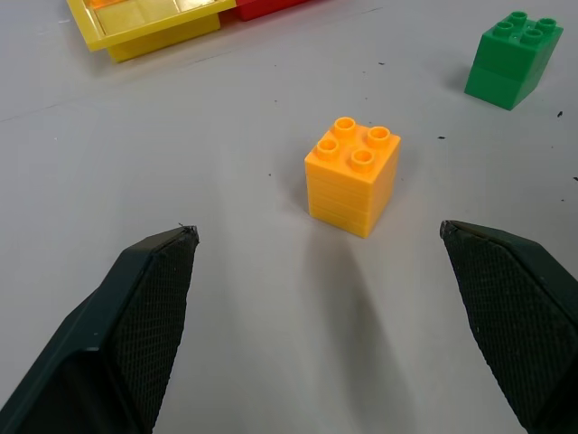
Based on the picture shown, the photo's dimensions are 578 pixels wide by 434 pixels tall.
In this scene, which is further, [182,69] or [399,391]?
[182,69]

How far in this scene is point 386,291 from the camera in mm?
144

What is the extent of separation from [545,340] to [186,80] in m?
0.264

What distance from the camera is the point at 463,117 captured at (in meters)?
0.205

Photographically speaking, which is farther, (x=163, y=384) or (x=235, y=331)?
(x=235, y=331)

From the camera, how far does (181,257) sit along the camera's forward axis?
8.8 centimetres

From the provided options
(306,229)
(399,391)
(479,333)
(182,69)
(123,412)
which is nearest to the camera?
(123,412)

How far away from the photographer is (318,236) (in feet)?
0.539

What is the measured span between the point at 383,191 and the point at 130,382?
12.1 centimetres

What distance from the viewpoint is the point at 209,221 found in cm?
17.4

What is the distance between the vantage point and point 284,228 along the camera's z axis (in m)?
0.168

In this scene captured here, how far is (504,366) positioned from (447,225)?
1.46 inches

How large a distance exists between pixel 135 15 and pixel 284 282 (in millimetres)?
238

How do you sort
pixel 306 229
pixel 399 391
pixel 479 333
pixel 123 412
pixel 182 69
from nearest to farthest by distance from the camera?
pixel 123 412, pixel 479 333, pixel 399 391, pixel 306 229, pixel 182 69

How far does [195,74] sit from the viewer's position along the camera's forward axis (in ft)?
0.868

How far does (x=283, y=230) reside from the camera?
16.8 cm

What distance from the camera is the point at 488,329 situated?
7.9 centimetres

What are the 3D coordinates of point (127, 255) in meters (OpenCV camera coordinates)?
(-0.033, 0.008, 0.073)

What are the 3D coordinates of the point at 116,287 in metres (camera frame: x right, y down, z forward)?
(-0.031, 0.013, 0.065)

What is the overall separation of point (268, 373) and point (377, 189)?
0.269 ft

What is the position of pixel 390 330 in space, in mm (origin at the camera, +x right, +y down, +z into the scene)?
(38, 42, 133)

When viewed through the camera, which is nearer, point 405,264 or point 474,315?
point 474,315

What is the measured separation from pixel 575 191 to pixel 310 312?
0.462 feet
